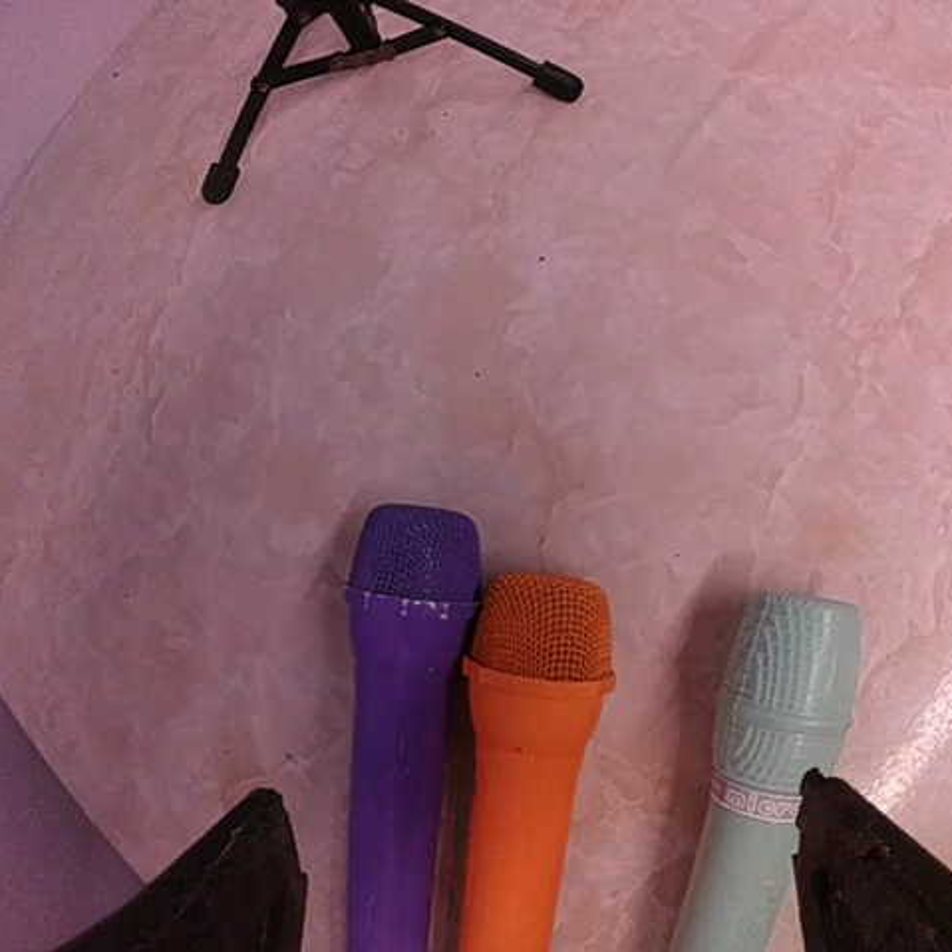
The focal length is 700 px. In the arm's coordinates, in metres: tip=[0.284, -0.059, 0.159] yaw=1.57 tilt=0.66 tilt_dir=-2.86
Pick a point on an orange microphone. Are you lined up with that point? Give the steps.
Orange microphone: at (539, 666)
Where the gripper would land if it went straight down: (637, 693)
Offset right in the image ≈ -0.025 m
Offset up in the image ≈ 0.014 m
Image right, in the arm's axes = (cos(yaw), sin(yaw)) = (cos(1.57), sin(1.57)) = (0.001, 1.000)
Image up, in the arm's axes = (-sin(yaw), cos(yaw)) = (-1.000, 0.001)
Move = offset right * image right + offset up * image up = -0.025 * (0.001, 1.000) + 0.014 * (-1.000, 0.001) = (-0.014, -0.025) m
Goal = tip + move = (0.284, -0.059) + (-0.014, -0.025) = (0.270, -0.084) m
Distance to move = sqrt((-0.014)^2 + (-0.025)^2) = 0.029 m
Lined up (within 0.02 m)? 0.029 >= 0.02, so no
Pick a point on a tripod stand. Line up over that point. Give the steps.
Tripod stand: at (551, 84)
Where the gripper would land if it went straight down: (637, 693)
Offset right in the image ≈ -0.020 m
Offset up in the image ≈ 0.251 m
Image right, in the arm's axes = (cos(yaw), sin(yaw)) = (cos(1.57), sin(1.57)) = (0.001, 1.000)
Image up, in the arm's axes = (-sin(yaw), cos(yaw)) = (-1.000, 0.001)
Move = offset right * image right + offset up * image up = -0.020 * (0.001, 1.000) + 0.251 * (-1.000, 0.001) = (-0.251, -0.020) m
Goal = tip + move = (0.284, -0.059) + (-0.251, -0.020) = (0.033, -0.079) m
Distance to move = sqrt((-0.251)^2 + (-0.020)^2) = 0.252 m
Lined up already (within 0.02 m)? 0.252 >= 0.02, so no
